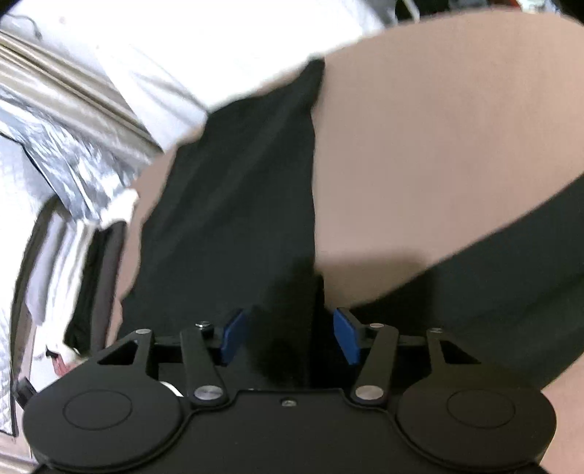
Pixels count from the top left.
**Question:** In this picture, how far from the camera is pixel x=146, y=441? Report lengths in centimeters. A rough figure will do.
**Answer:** ~4 centimeters.

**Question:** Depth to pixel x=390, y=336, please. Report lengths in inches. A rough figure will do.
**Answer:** ~3 inches.

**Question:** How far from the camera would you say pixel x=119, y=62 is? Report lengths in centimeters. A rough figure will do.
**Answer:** ~56 centimeters.

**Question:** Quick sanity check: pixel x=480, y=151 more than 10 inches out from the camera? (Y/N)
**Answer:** N.

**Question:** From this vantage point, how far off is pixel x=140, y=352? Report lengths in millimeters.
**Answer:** ~74 millimeters.

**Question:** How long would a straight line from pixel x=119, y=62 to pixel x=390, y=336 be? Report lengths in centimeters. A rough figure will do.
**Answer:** ~95 centimeters.

